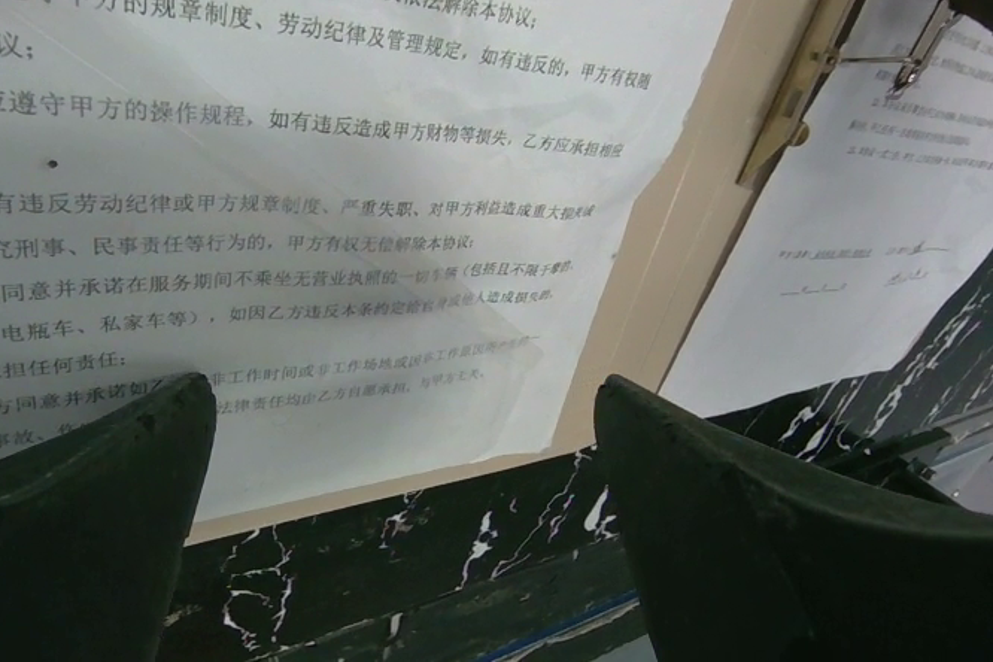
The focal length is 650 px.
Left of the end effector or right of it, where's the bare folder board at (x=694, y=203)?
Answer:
Right
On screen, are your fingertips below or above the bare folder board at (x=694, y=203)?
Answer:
Below
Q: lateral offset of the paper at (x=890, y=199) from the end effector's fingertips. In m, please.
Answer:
Right 0.196 metres
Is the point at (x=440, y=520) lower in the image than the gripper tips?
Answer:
Yes
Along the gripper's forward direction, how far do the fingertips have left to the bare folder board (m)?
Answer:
0.070 metres
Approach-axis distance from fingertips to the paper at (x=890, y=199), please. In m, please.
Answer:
0.118 metres
